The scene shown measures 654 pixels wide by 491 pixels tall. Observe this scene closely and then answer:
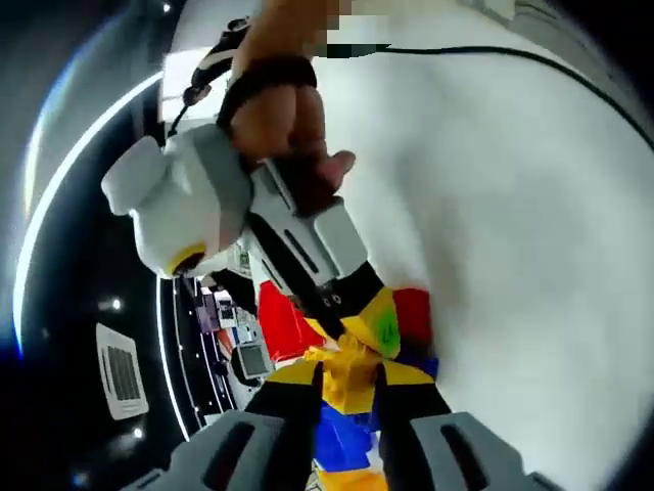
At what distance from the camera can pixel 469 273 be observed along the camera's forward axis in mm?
118

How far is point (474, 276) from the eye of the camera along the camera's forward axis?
115 mm

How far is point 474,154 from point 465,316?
10.2cm

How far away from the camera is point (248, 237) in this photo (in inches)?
6.03

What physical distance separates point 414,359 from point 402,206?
0.119 meters

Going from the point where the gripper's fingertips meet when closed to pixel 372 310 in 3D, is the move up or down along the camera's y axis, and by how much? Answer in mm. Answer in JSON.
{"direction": "up", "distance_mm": 24}

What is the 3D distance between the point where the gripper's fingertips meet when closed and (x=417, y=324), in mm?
65

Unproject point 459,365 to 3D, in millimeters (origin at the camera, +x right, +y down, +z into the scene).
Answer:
(83, 73, 125)

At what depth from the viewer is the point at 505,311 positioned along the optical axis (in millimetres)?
96

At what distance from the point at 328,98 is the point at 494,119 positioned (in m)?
0.231

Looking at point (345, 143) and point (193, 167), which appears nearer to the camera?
point (193, 167)

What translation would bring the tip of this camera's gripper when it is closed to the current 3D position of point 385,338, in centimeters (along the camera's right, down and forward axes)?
(2.9, -0.4, 0.1)

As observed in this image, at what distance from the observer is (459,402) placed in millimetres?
122

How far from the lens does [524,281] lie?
0.280 ft

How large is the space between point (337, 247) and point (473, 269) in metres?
0.084

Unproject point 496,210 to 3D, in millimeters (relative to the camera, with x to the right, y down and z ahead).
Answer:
(87, -29, 97)

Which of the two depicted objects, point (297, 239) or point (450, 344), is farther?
point (450, 344)

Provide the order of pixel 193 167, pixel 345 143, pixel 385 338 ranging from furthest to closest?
pixel 345 143 → pixel 385 338 → pixel 193 167

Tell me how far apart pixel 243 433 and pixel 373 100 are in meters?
0.246

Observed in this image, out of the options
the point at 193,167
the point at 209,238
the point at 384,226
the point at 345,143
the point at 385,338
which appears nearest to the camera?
the point at 193,167

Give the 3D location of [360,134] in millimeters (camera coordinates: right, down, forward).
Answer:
(19, -128, 192)

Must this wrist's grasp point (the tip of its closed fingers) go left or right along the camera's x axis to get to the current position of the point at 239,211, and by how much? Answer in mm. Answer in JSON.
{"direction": "left", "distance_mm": 54}

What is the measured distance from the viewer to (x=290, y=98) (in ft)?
0.316

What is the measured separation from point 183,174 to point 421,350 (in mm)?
193

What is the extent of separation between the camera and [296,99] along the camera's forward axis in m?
0.102

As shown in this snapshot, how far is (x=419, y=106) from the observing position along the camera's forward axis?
12.6 cm
